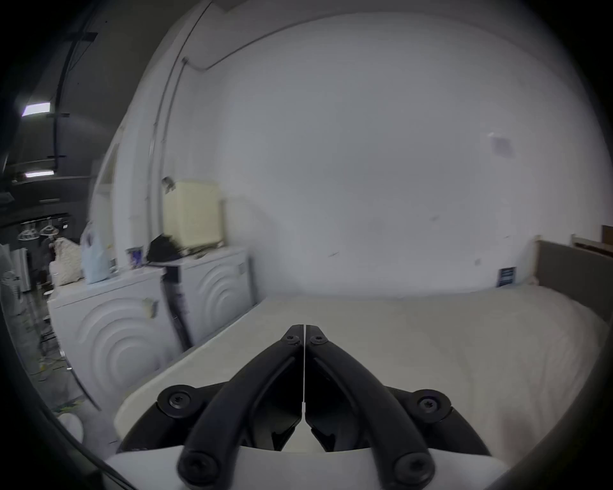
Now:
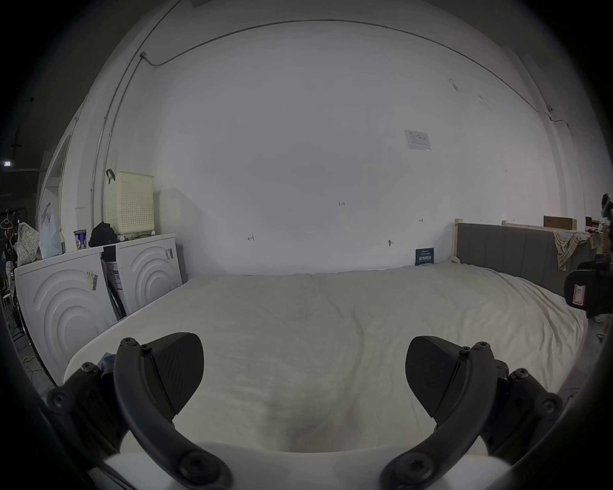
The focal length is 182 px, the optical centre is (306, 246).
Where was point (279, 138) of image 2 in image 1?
[360, 143]
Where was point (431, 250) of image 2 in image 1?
[513, 269]
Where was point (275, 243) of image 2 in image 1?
[360, 261]
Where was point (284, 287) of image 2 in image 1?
[377, 316]
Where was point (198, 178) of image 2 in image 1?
[268, 186]
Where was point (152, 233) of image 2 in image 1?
[219, 246]
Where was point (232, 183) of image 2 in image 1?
[311, 193]
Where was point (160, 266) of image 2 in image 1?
[229, 284]
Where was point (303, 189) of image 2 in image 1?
[392, 202]
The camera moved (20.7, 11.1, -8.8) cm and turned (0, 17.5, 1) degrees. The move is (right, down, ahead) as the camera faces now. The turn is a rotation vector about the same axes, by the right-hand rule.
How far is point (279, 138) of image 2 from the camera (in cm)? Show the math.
Match in image 1: (360, 143)
Lens distortion: too large to triangulate
Depth ~ 113.1 cm
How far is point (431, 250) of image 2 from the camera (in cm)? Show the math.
Match in image 1: (513, 269)
Lens distortion: too large to triangulate
Depth ~ 119.1 cm
